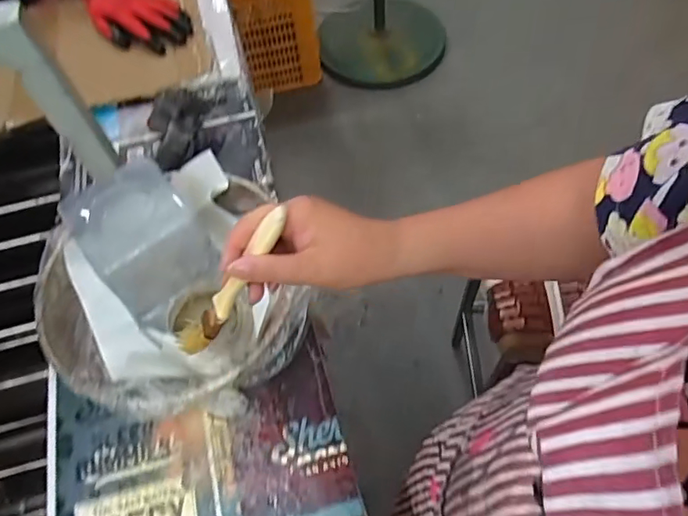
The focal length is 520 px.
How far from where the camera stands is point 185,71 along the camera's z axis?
806 millimetres

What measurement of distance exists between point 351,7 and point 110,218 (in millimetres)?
1730

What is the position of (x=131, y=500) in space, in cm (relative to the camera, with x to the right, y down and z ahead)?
(-19.4, 22.2, 47.6)

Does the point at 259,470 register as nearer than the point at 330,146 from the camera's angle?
Yes

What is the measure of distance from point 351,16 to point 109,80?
1.367 m

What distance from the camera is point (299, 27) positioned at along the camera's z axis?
5.849 feet

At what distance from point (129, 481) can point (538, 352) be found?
584 millimetres

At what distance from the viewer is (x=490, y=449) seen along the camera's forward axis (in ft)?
1.167

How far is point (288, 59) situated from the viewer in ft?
6.069

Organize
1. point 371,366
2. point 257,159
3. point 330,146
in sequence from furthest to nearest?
point 330,146 → point 371,366 → point 257,159

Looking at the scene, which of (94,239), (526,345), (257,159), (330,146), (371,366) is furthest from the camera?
(330,146)

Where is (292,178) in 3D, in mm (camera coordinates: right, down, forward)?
(-186, -289, 1890)

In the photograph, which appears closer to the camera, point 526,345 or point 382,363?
point 526,345

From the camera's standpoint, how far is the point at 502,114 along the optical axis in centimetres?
214.3

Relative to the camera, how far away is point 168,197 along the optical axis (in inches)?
19.76

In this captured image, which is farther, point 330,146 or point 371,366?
point 330,146

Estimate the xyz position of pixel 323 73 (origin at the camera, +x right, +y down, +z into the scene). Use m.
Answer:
(-0.079, -0.699, 1.974)

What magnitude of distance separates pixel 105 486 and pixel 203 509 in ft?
0.317

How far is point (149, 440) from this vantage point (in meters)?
0.504

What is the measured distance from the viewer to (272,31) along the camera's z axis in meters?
1.745

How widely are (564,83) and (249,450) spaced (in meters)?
2.076

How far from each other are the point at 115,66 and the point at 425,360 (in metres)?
1.008

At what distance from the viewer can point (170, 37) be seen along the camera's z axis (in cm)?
78.9
